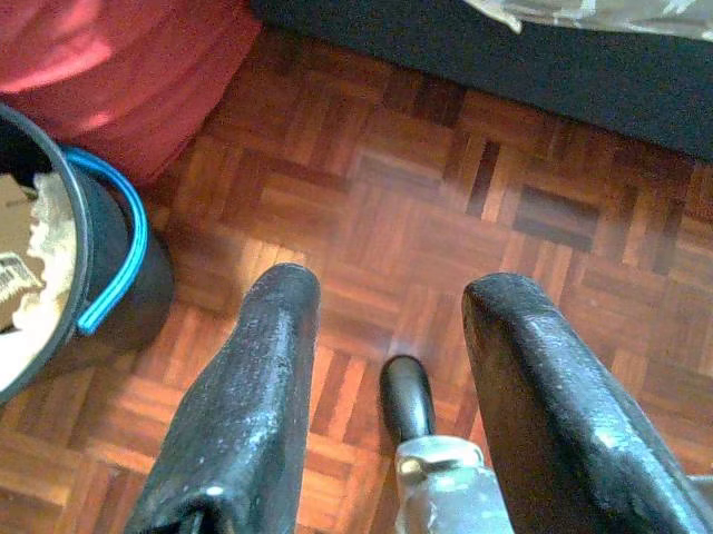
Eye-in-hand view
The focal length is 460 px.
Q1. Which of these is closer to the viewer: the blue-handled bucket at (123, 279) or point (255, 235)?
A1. the blue-handled bucket at (123, 279)

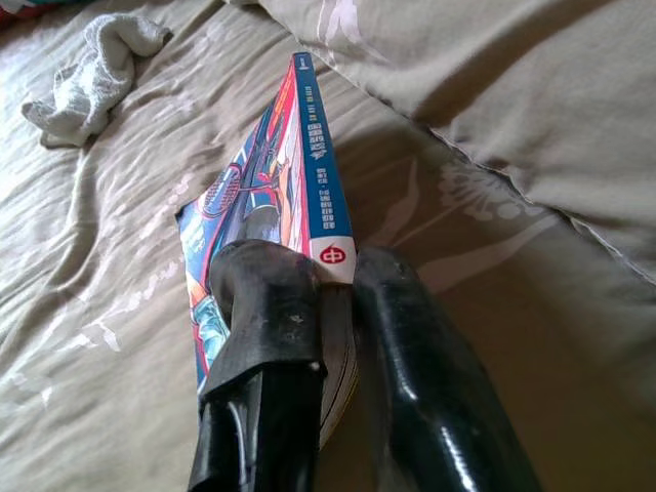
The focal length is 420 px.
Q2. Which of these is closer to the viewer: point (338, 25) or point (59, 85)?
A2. point (338, 25)

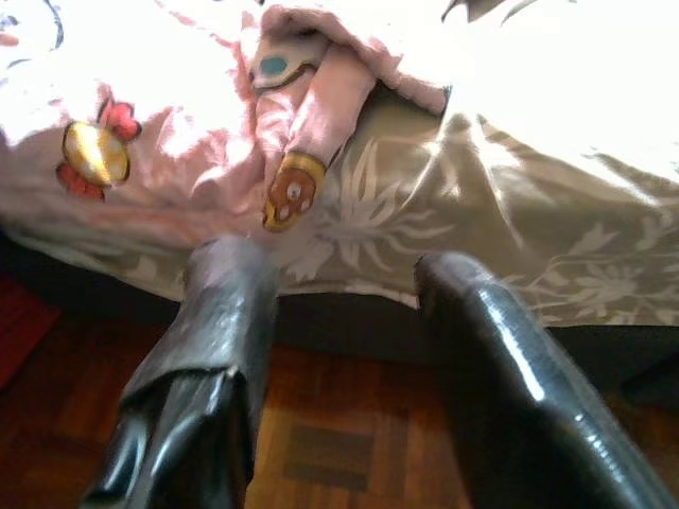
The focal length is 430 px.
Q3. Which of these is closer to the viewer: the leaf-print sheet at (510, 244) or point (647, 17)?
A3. the leaf-print sheet at (510, 244)

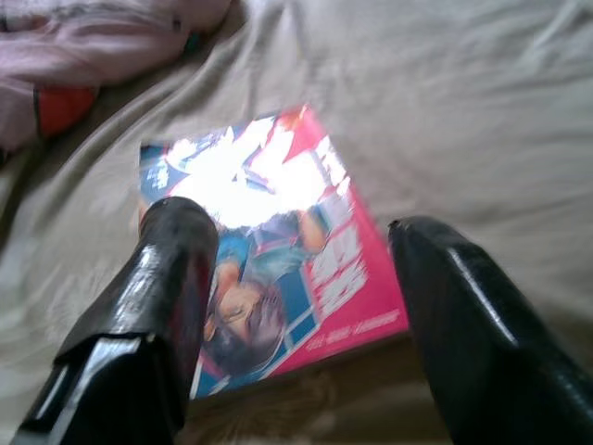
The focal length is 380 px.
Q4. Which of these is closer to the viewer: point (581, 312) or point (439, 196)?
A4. point (581, 312)

